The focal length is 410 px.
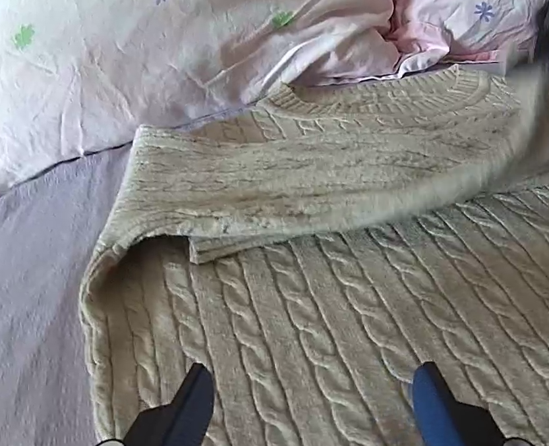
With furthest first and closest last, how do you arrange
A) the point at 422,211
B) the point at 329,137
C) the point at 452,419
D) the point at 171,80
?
the point at 171,80 > the point at 329,137 > the point at 422,211 > the point at 452,419

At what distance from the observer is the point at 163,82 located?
0.354 m

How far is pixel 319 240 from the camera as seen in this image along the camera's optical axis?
0.212 meters

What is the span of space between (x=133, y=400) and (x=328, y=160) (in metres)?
0.192

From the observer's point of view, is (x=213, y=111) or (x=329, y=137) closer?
(x=329, y=137)

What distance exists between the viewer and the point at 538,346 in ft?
0.442

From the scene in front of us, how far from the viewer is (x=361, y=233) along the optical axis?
21.0 cm

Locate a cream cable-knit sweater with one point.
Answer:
(382, 317)

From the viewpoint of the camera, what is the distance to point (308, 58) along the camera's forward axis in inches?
14.76

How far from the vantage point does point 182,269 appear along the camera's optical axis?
213mm

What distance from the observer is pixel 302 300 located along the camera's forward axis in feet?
0.592

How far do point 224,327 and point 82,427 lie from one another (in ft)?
0.274

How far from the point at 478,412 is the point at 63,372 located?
0.191m

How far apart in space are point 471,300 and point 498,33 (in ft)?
1.303

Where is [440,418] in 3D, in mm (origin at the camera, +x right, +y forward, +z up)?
(40, 83, -46)

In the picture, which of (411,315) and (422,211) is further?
(422,211)

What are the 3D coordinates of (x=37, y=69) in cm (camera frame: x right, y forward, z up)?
(-22.6, 32.1, 15.3)

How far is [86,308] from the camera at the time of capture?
0.188 metres
